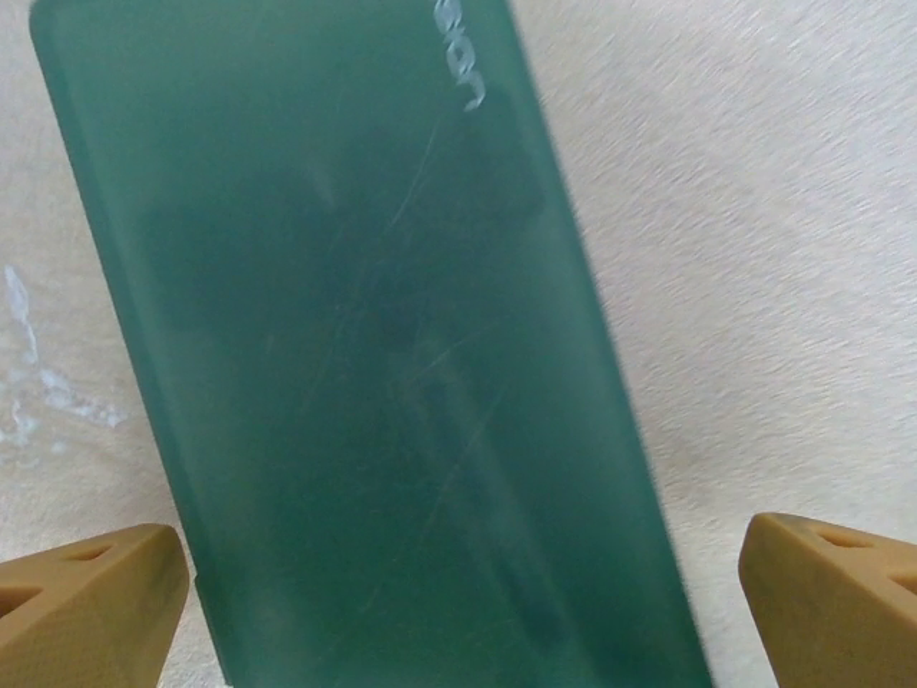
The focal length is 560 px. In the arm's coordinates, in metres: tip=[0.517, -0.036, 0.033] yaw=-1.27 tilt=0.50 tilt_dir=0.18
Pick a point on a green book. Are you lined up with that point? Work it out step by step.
Green book: at (360, 346)
Where the gripper would land: (461, 533)
Error right in the image: about -0.018 m
Error up in the image: about 0.035 m
Image right, in the arm's axes = (cos(yaw), sin(yaw)) = (cos(-1.27), sin(-1.27)) = (0.296, -0.955)
Image up, in the arm's axes = (-sin(yaw), cos(yaw)) = (0.955, 0.296)
Move = error right * image right + error up * image up = -0.018 * (0.296, -0.955) + 0.035 * (0.955, 0.296) = (0.028, 0.028) m
New position = tip + move = (0.517, -0.036) + (0.028, 0.028) = (0.545, -0.008) m
Distance to move = sqrt(0.028^2 + 0.028^2) = 0.040 m
Lined up (within 0.02 m)? 0.040 >= 0.02, so no
